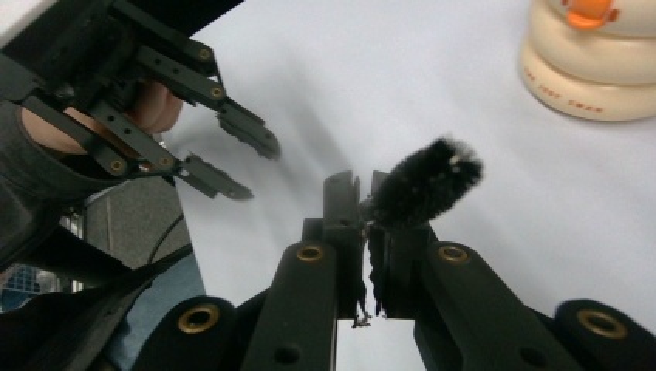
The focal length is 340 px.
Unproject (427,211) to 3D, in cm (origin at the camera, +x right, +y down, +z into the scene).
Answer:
(2.3, 0.6, 7.6)

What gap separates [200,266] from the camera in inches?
10.47

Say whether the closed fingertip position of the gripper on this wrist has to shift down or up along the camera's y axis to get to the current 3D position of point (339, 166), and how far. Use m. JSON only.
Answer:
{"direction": "up", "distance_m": 0.021}

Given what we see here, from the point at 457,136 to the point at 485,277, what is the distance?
19.6cm

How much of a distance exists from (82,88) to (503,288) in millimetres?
202

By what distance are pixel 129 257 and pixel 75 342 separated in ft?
3.337

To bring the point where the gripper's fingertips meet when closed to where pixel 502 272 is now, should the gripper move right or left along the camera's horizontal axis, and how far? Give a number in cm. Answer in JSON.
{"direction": "right", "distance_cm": 9.3}

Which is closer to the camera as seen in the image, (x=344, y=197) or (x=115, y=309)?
(x=344, y=197)

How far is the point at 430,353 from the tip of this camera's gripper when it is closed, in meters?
0.053

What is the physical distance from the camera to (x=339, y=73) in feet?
1.021

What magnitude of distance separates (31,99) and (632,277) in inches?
12.43

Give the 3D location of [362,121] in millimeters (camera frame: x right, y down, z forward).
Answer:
(29, -53, 278)

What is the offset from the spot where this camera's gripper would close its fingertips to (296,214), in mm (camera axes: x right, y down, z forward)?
(-33, 16, 146)

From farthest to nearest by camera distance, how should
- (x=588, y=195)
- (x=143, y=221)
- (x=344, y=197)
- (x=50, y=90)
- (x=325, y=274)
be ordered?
(x=143, y=221) → (x=588, y=195) → (x=50, y=90) → (x=344, y=197) → (x=325, y=274)

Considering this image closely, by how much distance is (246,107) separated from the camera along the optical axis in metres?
0.332

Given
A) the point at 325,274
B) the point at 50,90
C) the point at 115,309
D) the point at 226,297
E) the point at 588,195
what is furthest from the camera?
the point at 115,309

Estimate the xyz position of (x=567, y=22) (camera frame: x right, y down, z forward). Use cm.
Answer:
(12.8, -8.7, 17.8)

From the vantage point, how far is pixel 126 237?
129.2cm

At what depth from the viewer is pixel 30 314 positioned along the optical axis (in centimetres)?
39.0

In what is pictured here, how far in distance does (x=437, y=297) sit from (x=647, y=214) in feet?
0.640

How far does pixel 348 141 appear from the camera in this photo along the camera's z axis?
0.895 ft

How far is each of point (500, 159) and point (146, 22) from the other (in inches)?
9.04

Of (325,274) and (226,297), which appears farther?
(226,297)

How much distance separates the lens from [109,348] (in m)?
0.343

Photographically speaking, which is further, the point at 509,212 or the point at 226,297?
the point at 226,297

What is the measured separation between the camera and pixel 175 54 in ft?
0.623

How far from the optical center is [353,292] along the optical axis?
0.080 m
